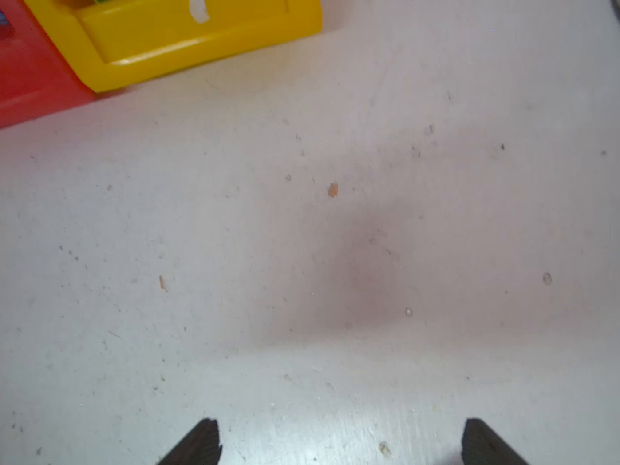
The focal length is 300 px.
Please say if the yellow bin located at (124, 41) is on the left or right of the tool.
From what I can see, left.
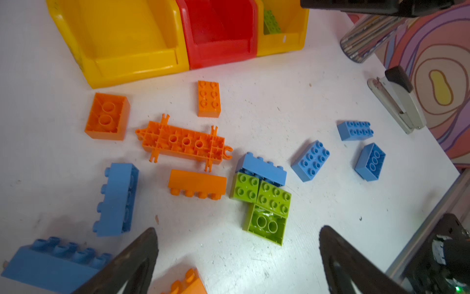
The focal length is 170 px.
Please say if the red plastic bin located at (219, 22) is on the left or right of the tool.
From what I can see, left.
